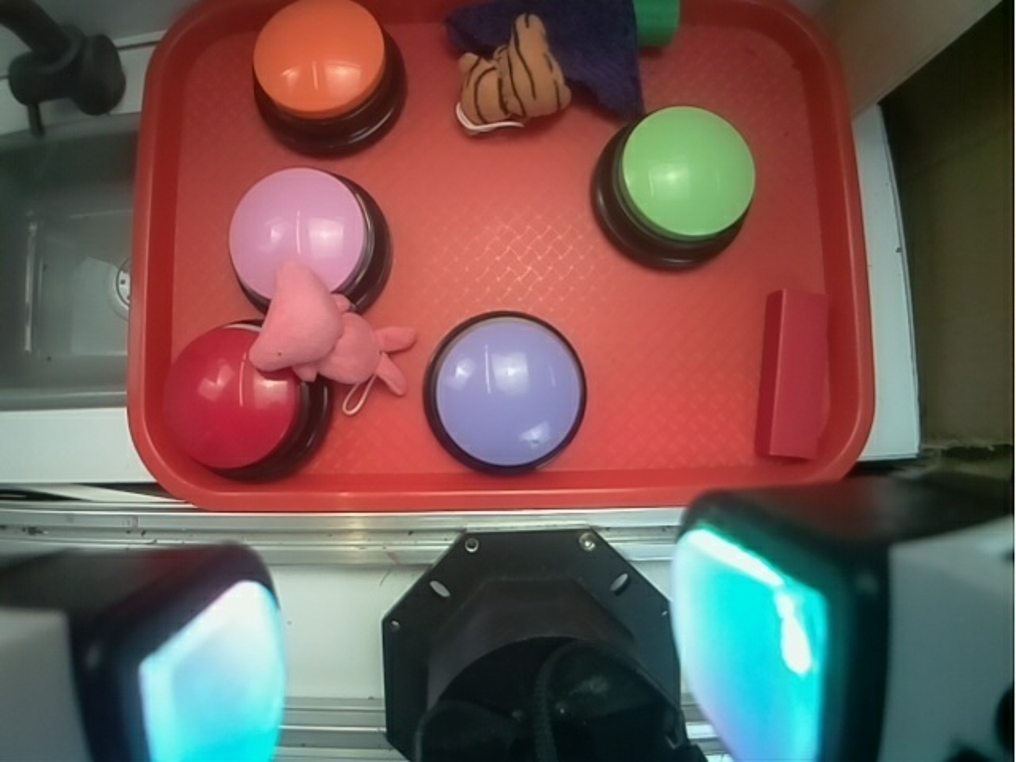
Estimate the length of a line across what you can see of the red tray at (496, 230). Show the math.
Real size ≈ 40.2 cm
Opposite edges: (135, 255), (864, 255)
Apparent size = 864 − 135 = 729 px
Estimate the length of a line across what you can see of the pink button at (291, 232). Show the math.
Real size ≈ 6.8 cm
Opposite edges: (228, 239), (364, 224)
Apparent size = √((364 − 228)² + (239 − 224)²) = 137 px
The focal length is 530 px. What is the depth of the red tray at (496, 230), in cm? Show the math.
Depth = focal length × real size ÷ apparent size = 530 × 40.2 ÷ 729 = 29.2 cm
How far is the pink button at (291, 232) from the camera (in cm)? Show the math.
Depth = focal length × real size ÷ apparent size = 530 × 6.8 ÷ 137 = 26.3 cm
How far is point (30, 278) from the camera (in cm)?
28.8
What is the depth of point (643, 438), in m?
0.286
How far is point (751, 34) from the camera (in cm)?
29.8
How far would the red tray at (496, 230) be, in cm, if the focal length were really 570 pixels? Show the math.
Depth = focal length × real size ÷ apparent size = 570 × 40.2 ÷ 729 = 31.4 cm
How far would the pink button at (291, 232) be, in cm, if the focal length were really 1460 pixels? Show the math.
Depth = focal length × real size ÷ apparent size = 1460 × 6.8 ÷ 137 = 72.5 cm
